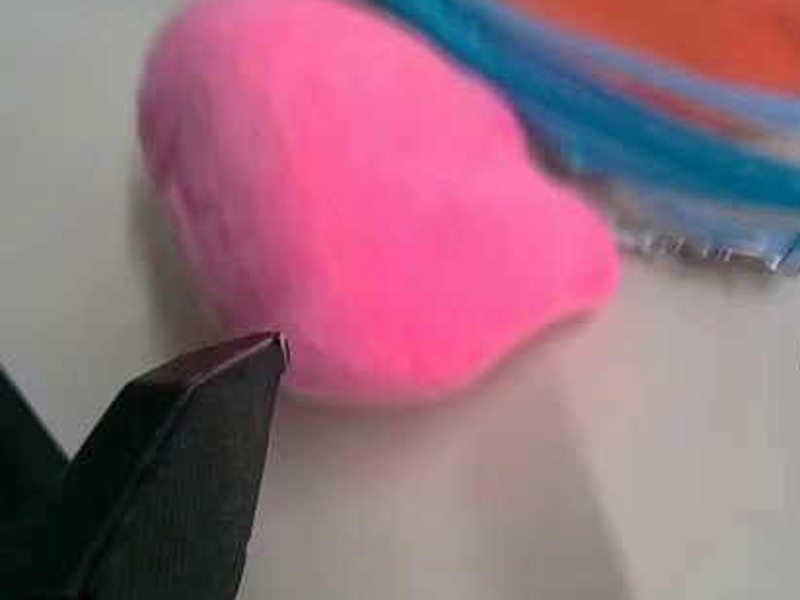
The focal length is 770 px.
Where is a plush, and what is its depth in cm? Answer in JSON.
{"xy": [363, 205], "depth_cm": 11.8}
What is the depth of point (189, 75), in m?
0.12
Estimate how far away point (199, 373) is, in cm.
7.7
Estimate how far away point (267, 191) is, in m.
0.11
